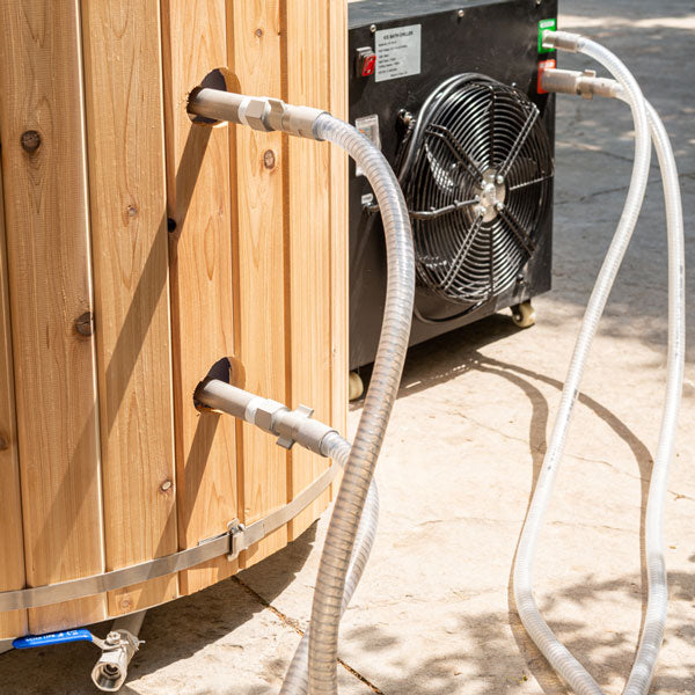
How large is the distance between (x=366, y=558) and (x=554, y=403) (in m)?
1.44

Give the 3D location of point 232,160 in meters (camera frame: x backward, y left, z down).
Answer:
(-2.05, 0.20, -0.32)

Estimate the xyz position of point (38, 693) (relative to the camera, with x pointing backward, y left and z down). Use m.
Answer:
(-2.18, 0.56, 0.62)

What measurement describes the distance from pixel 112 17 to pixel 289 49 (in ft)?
1.21

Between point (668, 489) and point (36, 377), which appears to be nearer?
point (36, 377)

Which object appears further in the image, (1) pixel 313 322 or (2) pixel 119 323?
(1) pixel 313 322

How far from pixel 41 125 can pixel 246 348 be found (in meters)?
0.56

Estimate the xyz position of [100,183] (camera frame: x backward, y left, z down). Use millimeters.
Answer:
(-1890, 387, -257)

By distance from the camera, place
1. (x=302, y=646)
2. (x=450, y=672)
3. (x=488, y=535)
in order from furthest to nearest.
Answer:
(x=488, y=535) > (x=450, y=672) > (x=302, y=646)

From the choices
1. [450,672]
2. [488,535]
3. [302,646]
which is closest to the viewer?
[302,646]

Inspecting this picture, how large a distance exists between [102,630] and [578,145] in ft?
13.9

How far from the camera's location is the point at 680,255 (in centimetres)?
320

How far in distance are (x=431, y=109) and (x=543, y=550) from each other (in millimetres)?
1148

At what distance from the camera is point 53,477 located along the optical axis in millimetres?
1992

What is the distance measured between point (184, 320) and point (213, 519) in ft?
1.29

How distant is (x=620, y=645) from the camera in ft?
7.57

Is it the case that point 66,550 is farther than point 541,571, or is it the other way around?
point 541,571

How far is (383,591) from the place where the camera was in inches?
98.0

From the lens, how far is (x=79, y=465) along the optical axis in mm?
2006

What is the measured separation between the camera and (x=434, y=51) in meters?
3.09

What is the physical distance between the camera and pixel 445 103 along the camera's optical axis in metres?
3.07

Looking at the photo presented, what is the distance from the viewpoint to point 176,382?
2.07 m

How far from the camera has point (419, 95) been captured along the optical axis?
10.1ft
